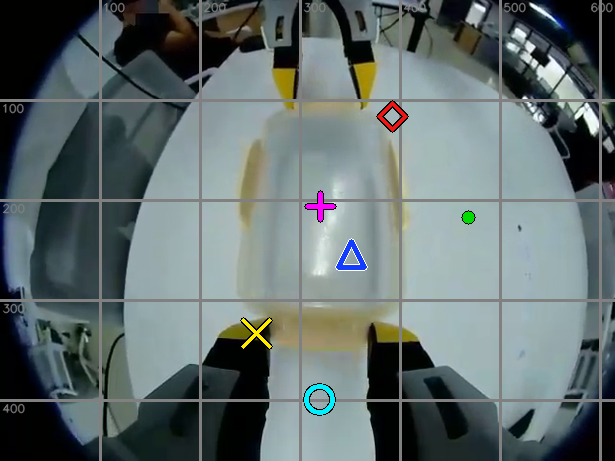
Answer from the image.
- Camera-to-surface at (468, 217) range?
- 206 millimetres
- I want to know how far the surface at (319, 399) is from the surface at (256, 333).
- 139 millimetres
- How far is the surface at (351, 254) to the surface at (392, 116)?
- 215 millimetres
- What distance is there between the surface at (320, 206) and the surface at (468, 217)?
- 189 millimetres
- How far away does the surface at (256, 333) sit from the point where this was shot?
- 89 millimetres
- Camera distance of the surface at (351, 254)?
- 190 millimetres
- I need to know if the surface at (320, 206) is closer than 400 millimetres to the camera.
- Yes
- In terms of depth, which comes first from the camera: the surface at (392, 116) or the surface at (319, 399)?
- The surface at (319, 399)
